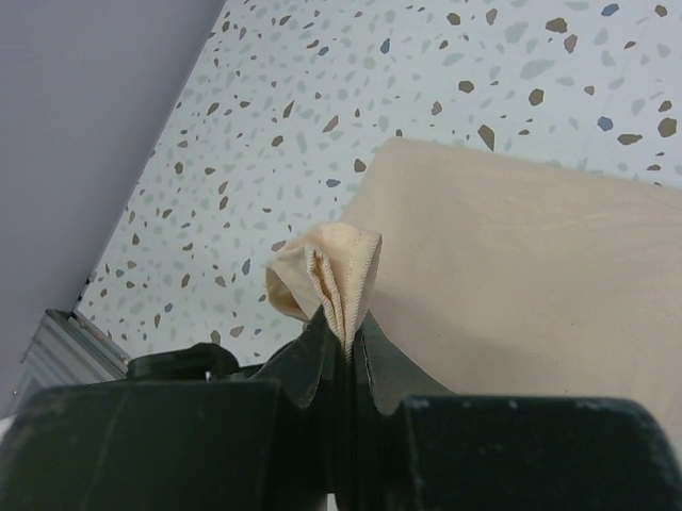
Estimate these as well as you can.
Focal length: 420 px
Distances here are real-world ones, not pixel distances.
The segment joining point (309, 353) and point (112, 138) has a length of 27.2 inches.
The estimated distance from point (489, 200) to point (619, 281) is 5.4 inches.
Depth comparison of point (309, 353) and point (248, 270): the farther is point (248, 270).
